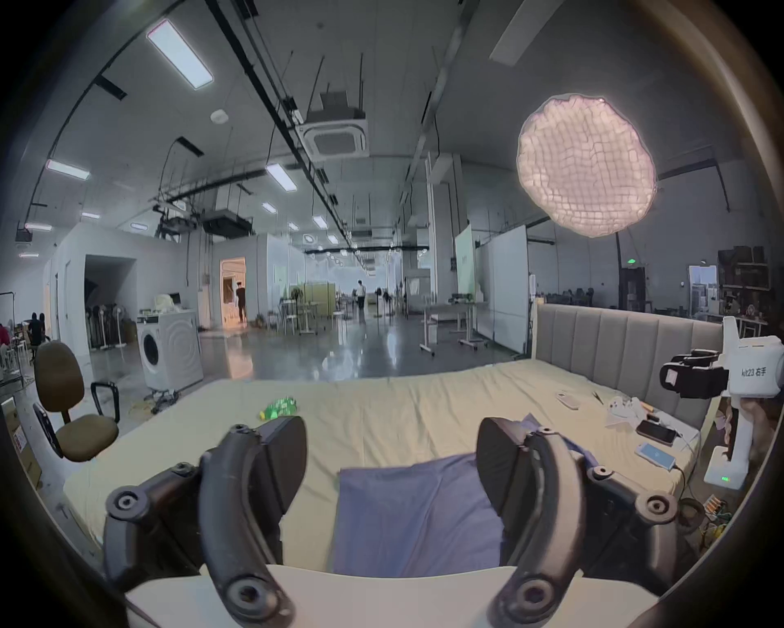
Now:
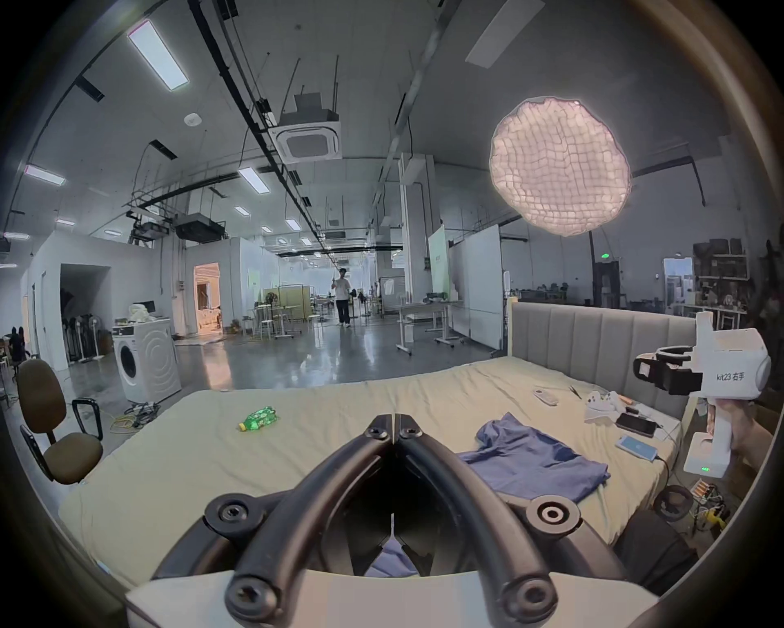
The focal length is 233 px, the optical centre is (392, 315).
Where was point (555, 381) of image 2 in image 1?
[578, 385]
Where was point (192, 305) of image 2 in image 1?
[218, 298]
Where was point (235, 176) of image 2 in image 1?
[263, 172]
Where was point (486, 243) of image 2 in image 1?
[512, 244]
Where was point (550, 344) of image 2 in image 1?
[574, 347]
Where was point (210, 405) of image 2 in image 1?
[231, 394]
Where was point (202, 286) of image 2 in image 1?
[228, 280]
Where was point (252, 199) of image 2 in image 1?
[279, 196]
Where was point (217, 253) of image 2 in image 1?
[244, 248]
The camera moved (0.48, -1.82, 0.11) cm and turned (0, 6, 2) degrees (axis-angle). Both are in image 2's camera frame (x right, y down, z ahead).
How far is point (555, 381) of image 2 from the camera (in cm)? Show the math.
In image 1: (578, 385)
Lens distortion: too large to triangulate
Estimated depth ≈ 91.3 cm
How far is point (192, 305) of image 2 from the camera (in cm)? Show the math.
In image 1: (218, 298)
Lens distortion: too large to triangulate
Estimated depth ≈ 558.0 cm
